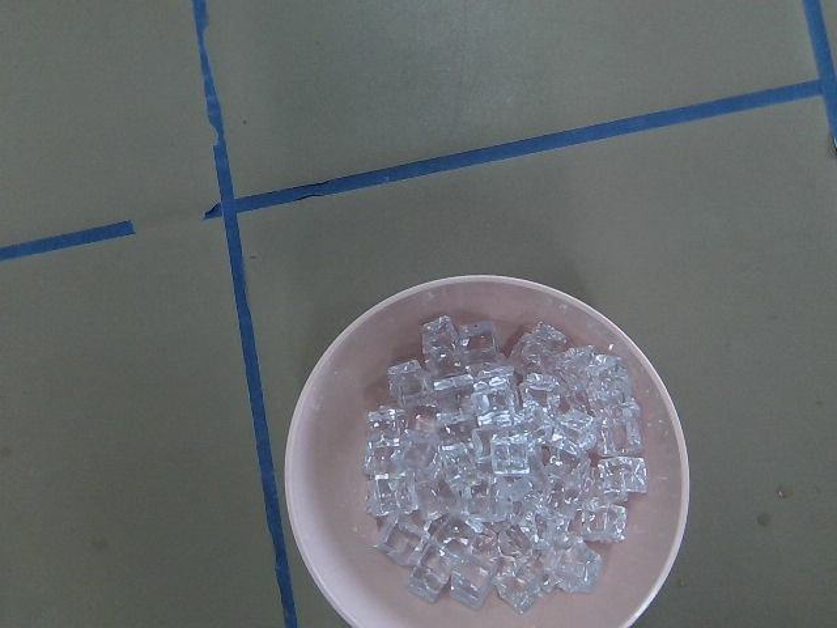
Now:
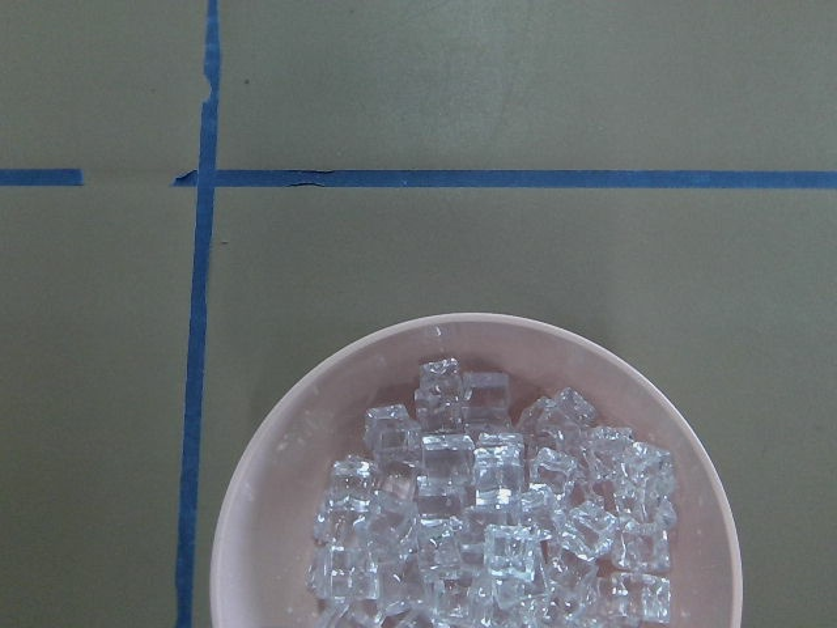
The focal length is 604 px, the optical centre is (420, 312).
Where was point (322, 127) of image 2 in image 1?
[312, 146]
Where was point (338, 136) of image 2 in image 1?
[326, 151]
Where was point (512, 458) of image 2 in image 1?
[501, 385]
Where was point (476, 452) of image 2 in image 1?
[475, 385]
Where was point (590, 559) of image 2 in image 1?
[578, 453]
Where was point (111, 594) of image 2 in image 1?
[222, 544]
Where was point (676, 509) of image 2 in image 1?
[638, 402]
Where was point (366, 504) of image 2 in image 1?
[398, 440]
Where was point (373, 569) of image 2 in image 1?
[412, 488]
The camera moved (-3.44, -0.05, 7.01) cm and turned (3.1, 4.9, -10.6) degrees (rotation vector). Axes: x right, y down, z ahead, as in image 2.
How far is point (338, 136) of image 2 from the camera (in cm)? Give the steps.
Match in image 1: (326, 151)
Lens distortion: small
Without the rotation = (326, 151) rotated by (-3.1, -4.9, 10.6) degrees = (303, 164)
Parallax in x = 303 - 338 = -35 px
Pixels from centre = 303 - 420 = -117 px
Depth = (focal length × move right - pixels from centre × move ahead) / parallax = (604 × (-3.44) - (-117) × 7.01) / (-35) = (-2077.76 - (-820.17)) / (-35) = -1257.59 / (-35) = 35.9 cm
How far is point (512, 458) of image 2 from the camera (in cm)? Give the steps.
Match in image 1: (501, 385)
Lens distortion: small
Without the rotation = (501, 385) rotated by (-3.1, -4.9, 10.6) degrees = (432, 427)
Parallax in x = 432 - 512 = -80 px
Pixels from centre = 432 - 420 = 12 px
Depth = (focal length × move right - pixels from centre × move ahead) / parallax = (604 × (-3.44) - 12 × 7.01) / (-80) = (-2077.76 - 84.12) / (-80) = -2161.88 / (-80) = 27.0 cm
